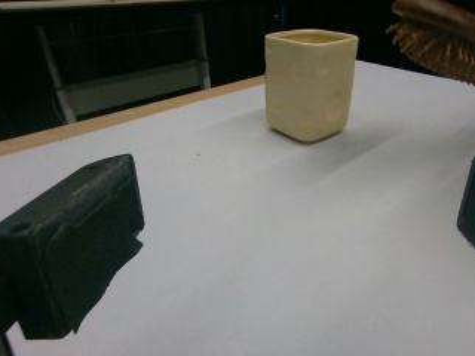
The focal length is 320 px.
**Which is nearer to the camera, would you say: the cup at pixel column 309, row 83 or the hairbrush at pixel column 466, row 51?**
the hairbrush

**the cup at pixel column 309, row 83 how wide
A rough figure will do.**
10 cm

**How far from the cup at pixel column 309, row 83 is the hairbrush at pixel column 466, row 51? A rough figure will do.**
14 cm

